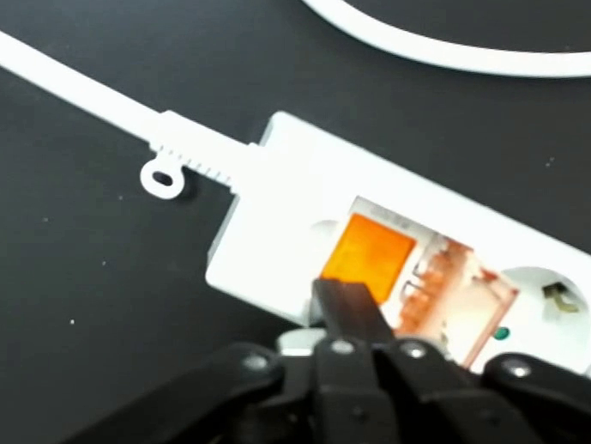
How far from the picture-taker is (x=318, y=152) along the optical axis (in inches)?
7.21

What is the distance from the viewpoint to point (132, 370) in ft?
0.715

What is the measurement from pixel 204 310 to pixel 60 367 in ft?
0.188

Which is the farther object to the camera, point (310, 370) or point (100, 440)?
point (310, 370)

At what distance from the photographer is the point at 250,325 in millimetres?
215

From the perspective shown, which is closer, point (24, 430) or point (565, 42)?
point (565, 42)

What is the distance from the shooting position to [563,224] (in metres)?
0.214

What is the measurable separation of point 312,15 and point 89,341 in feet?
0.430

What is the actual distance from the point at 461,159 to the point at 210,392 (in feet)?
0.421

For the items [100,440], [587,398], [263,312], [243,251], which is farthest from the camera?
[263,312]

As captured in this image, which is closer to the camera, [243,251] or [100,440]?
[100,440]

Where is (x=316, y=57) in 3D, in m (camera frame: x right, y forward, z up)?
(0.006, 0.196, 0.050)

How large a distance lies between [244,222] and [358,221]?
0.032 meters

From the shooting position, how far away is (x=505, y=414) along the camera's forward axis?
10.3 centimetres

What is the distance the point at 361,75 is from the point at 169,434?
0.134m

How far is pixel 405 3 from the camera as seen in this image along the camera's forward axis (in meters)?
0.193

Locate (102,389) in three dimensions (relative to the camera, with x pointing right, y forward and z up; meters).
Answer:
(-0.070, 0.219, -0.061)

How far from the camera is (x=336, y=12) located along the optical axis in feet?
0.615

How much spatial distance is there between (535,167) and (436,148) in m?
0.032

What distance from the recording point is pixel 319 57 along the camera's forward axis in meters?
0.196

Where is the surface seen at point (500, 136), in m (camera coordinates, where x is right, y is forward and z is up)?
(0.063, 0.205, 0.026)

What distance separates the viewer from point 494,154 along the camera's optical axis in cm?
20.6

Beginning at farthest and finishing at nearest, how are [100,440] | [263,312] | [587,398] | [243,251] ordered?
1. [263,312]
2. [243,251]
3. [587,398]
4. [100,440]
